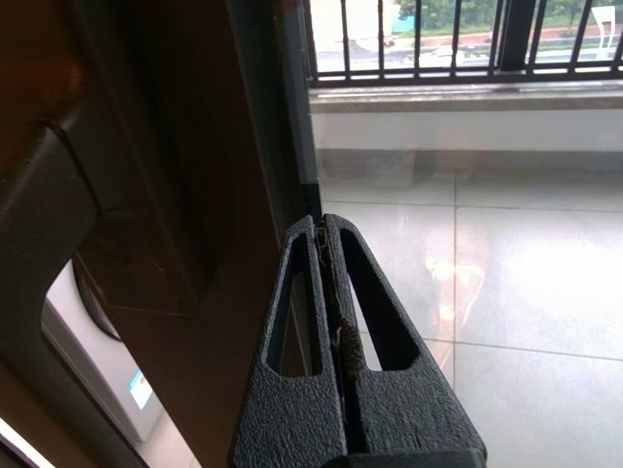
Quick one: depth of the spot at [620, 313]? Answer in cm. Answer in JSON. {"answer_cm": 129}
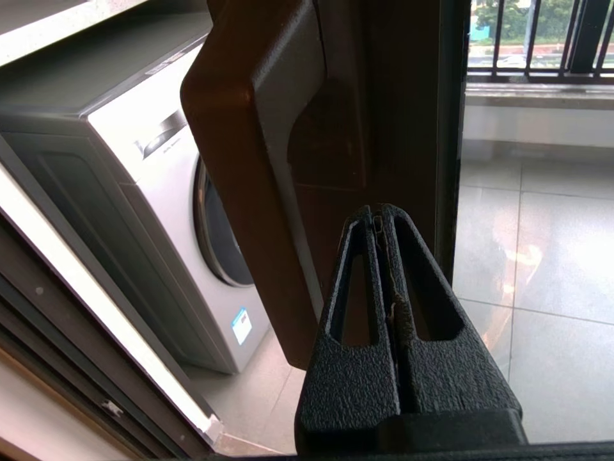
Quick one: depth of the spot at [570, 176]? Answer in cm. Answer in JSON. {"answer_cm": 157}
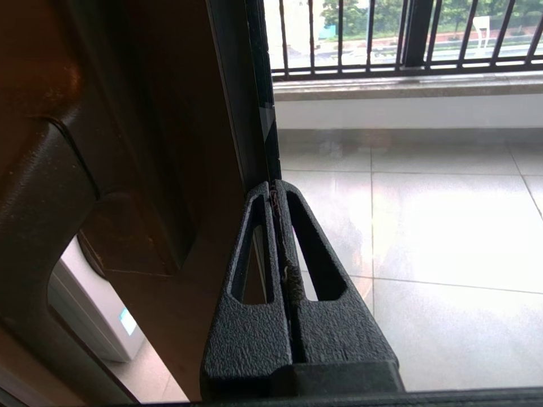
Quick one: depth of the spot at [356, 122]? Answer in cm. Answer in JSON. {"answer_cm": 181}
